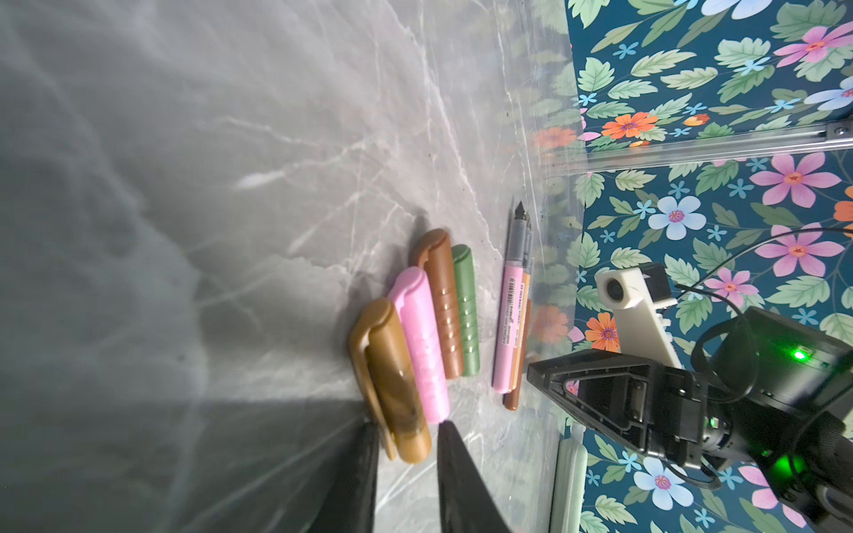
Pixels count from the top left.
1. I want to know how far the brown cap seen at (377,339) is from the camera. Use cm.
8.5 cm.
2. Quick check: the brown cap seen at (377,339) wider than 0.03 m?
No.
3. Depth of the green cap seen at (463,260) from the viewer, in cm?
12.5 cm.
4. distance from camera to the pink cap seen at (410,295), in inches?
3.8 in.
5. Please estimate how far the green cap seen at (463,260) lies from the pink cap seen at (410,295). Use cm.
3.9 cm.
